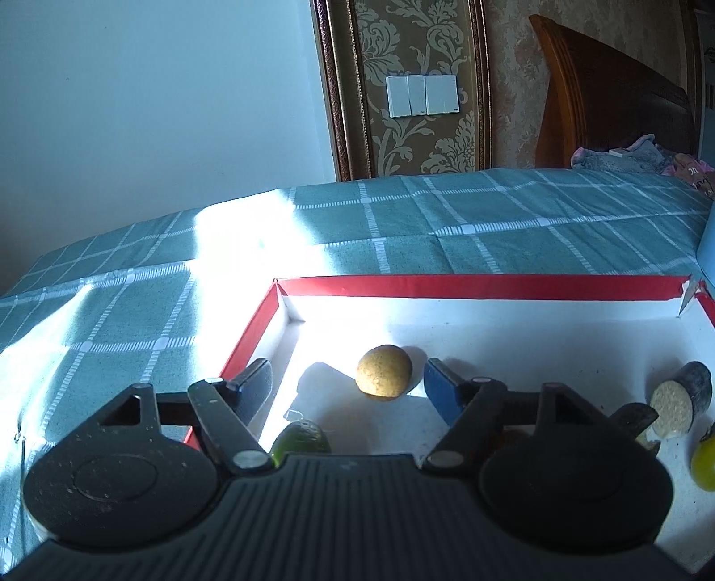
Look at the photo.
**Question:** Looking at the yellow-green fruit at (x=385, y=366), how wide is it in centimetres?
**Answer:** approx. 2.7 centimetres

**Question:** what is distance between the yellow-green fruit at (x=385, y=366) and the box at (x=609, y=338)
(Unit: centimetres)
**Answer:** approx. 15.2 centimetres

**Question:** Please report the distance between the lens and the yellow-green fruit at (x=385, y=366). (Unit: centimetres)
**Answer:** approx. 16.0 centimetres

